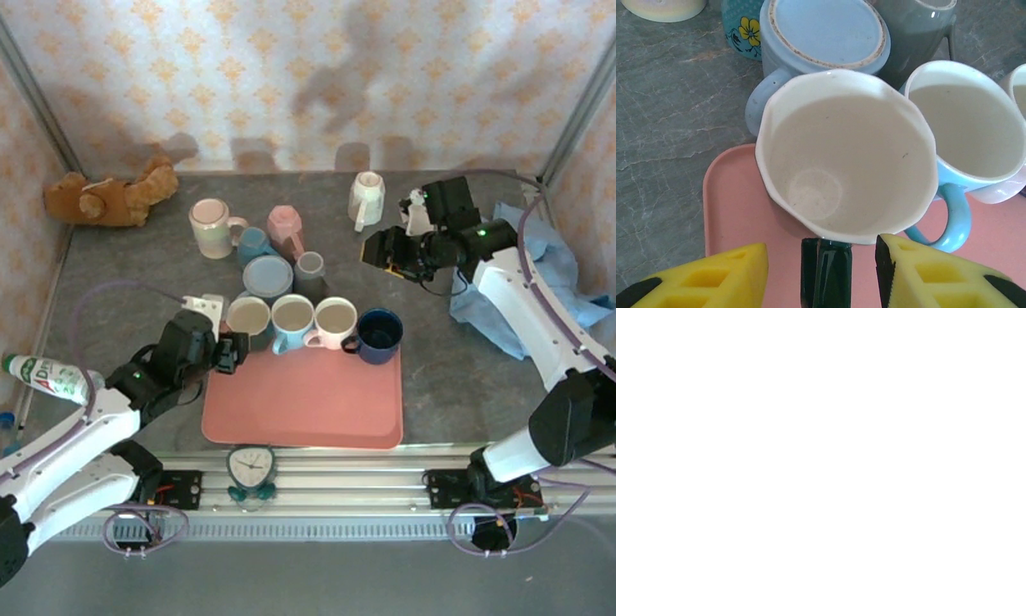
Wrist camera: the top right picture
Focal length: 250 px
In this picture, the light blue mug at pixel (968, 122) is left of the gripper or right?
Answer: right
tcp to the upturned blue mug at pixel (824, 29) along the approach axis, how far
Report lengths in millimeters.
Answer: 138 mm
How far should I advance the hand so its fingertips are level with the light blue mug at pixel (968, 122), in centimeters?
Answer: 10.7 cm
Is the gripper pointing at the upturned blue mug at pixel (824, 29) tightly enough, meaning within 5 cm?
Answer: no
